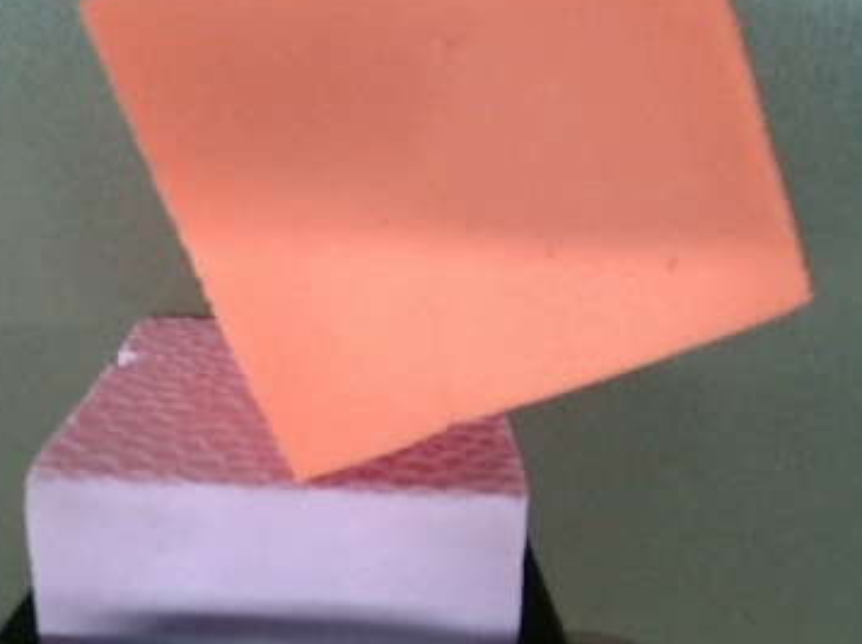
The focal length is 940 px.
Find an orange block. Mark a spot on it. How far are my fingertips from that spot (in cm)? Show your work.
Where the fingertips would meet: pixel (298, 602), depth ≈ 16.4 cm
Orange block: pixel (443, 112), depth ≈ 9.4 cm
Ahead = object depth - fingertip depth = 9.4 - 16.4 = -7.0 cm
Right of the fingertips ≈ 1.9 cm
Down from the fingertips ≈ -7.6 cm
Distance = √(ahead² + right² + down²) = √((-7.0)² + 1.9² + (-7.6)²) = 10.5 cm
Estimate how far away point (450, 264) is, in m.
0.098
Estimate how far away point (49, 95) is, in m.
0.157
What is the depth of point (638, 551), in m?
0.176
